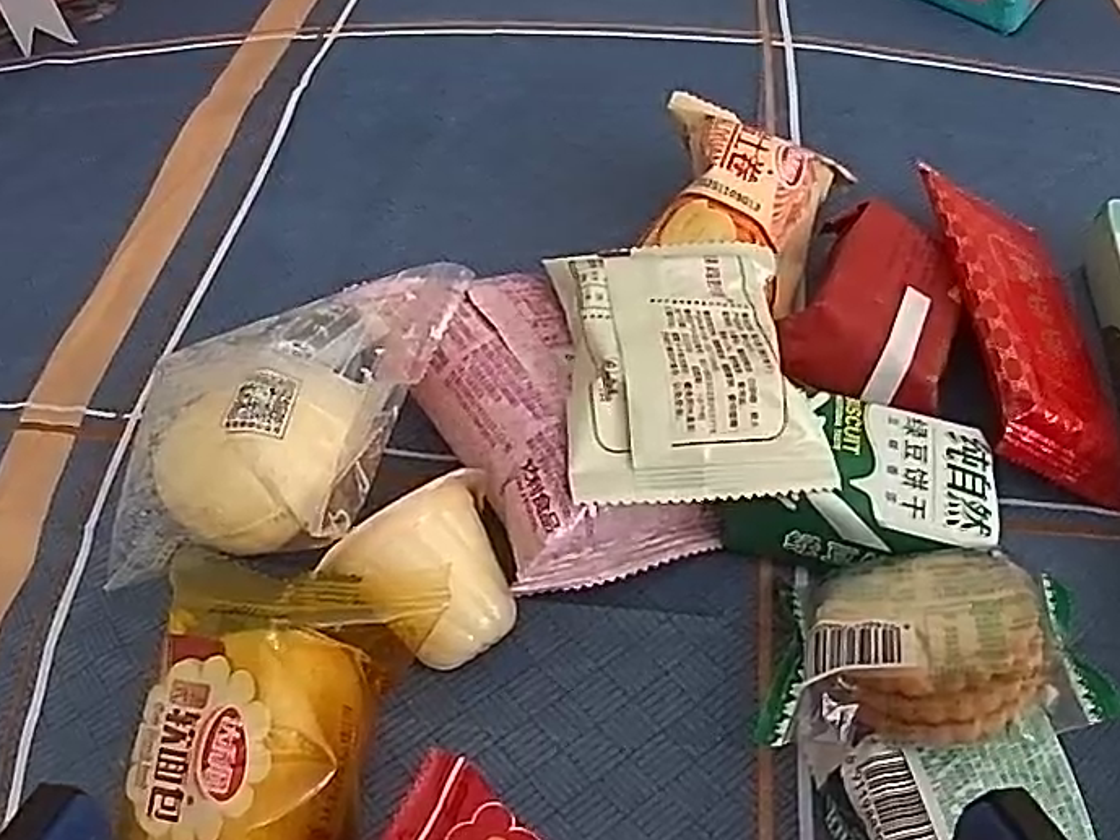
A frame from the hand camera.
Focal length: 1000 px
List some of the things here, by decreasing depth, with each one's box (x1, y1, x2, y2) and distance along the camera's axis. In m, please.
1. yellow bread package: [636, 91, 850, 310], 0.282 m
2. red snack package: [777, 200, 959, 414], 0.265 m
3. pink snack package: [413, 271, 720, 593], 0.251 m
4. green snack package: [720, 395, 1000, 569], 0.238 m
5. pale green snack packet: [545, 244, 836, 505], 0.233 m
6. small jelly cup: [320, 470, 517, 671], 0.233 m
7. white bun package: [106, 265, 471, 588], 0.213 m

